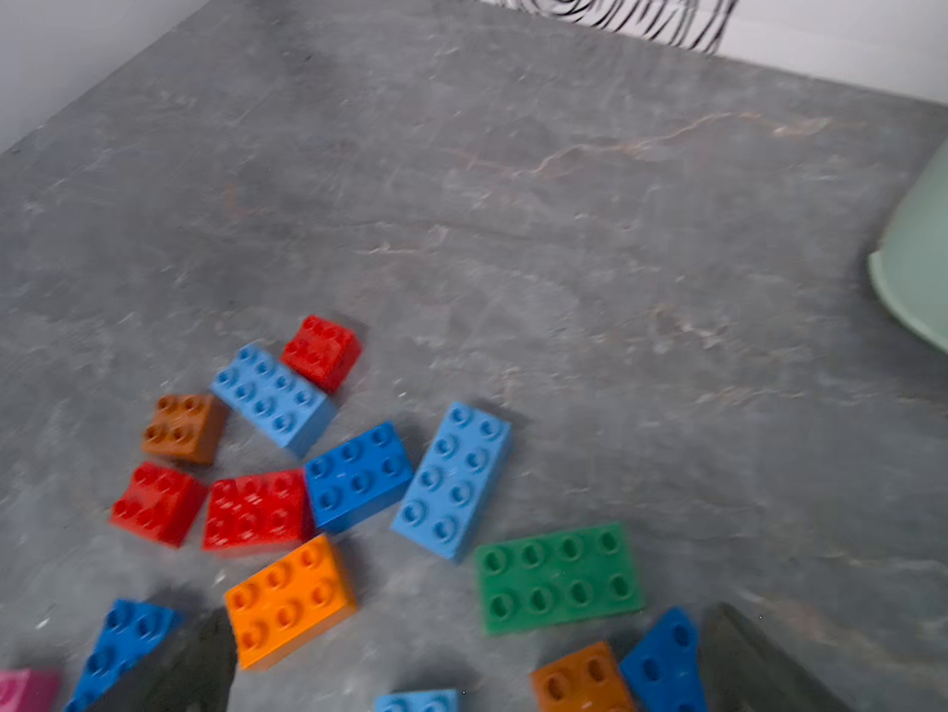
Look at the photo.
Q1. If the blue six-stud brick seen at [359, 479] were moved halfway toward the green brick seen at [564, 576], would it then be left of the green brick seen at [564, 576] in the camera's view?
A1. Yes

Q2. To start with the rightmost of the two items in the image, which should the arm pick up, the blue six-stud brick seen at [359, 479] or the green brick seen at [564, 576]?
A2. The green brick

